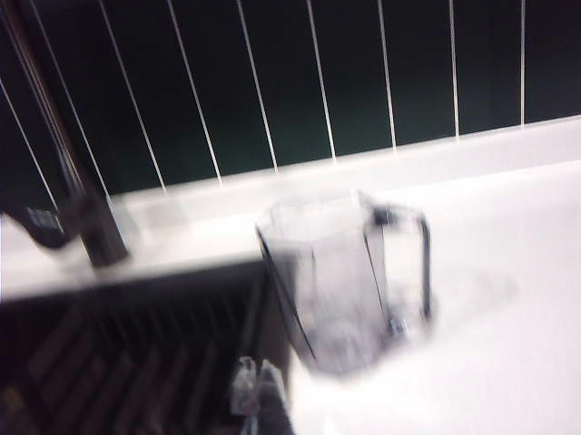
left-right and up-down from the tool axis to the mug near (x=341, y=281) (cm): 4 to the right, then 9 down
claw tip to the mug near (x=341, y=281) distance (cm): 17
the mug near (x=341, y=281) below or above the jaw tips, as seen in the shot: above
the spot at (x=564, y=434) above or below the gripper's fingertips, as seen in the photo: below
